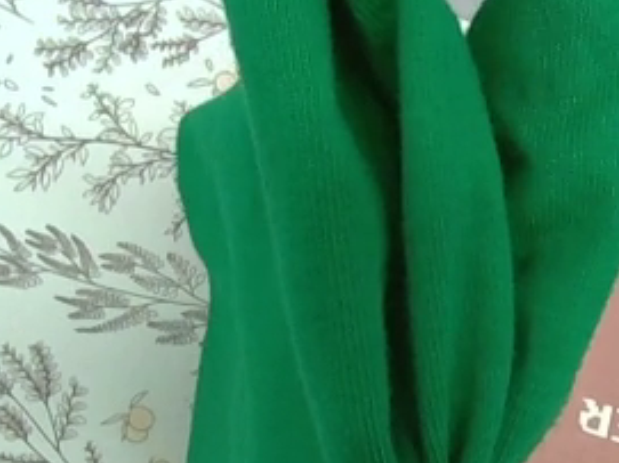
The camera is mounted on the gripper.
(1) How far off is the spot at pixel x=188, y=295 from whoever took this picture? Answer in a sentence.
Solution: I'd estimate 348 millimeters.
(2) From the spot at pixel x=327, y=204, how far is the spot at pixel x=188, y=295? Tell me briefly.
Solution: Around 256 millimeters.
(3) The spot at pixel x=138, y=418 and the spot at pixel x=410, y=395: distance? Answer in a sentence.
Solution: The distance is about 256 millimeters.
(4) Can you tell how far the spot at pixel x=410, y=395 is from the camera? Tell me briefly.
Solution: 98 millimeters.
